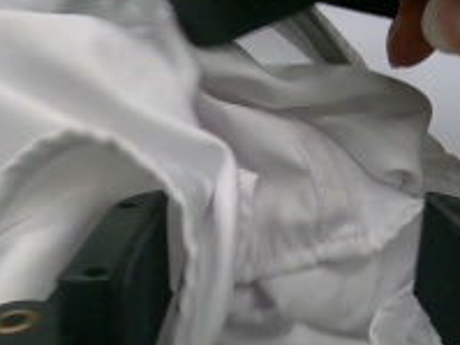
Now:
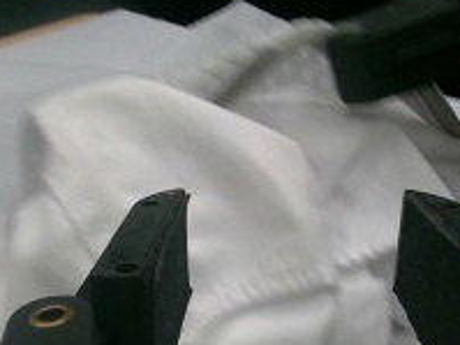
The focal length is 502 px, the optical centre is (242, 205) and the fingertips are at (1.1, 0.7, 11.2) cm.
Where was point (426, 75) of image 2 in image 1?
out of view
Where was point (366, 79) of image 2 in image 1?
[211, 10]
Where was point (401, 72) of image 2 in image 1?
out of view
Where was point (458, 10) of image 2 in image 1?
out of view
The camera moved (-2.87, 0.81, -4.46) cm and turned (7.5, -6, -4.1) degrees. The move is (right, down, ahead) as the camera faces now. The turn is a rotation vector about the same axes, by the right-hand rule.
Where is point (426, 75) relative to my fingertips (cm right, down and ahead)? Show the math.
Match in image 1: out of view, so can't triangulate
Estimated depth ~ 15.8 cm
Right of the camera = (x - centre x) * depth / focal length = (426 - 242) * 15.8 / 502 = 5.8 cm
Down from the camera = (y - centre y) * depth / focal length = (75 - 205) * 15.8 / 502 = -4.1 cm
Offset = (right, down, depth) - fingertips = (5.8, -4.1, 15.8) - (1.1, 0.7, 11.2) = (4.7, -4.8, 4.6) cm
Between the fingers? no
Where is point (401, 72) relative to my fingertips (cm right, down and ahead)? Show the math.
Match in image 1: out of view, so can't triangulate
Estimated depth ~ 15.7 cm
Right of the camera = (x - centre x) * depth / focal length = (401 - 242) * 15.7 / 502 = 5.0 cm
Down from the camera = (y - centre y) * depth / focal length = (72 - 205) * 15.7 / 502 = -4.2 cm
Offset = (right, down, depth) - fingertips = (5.0, -4.2, 15.7) - (1.1, 0.7, 11.2) = (3.9, -4.9, 4.5) cm
Between the fingers? no
